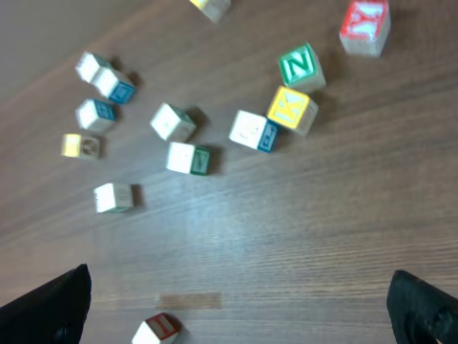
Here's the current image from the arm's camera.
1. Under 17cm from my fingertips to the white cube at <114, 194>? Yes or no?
no
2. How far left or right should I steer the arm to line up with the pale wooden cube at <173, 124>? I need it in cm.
left: 7cm
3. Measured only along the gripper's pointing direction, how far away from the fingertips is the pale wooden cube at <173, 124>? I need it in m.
0.25m
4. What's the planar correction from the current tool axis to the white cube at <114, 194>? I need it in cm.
left: 15cm, then down: 11cm
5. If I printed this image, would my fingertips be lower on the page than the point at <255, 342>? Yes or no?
no
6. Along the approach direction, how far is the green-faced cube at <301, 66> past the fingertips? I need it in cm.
21cm
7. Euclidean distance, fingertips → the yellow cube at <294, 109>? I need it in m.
0.20m
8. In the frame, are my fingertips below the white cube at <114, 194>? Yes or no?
yes
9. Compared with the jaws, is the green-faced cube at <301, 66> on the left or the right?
right
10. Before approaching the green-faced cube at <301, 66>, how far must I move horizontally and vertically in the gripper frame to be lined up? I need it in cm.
right: 5cm, then up: 4cm
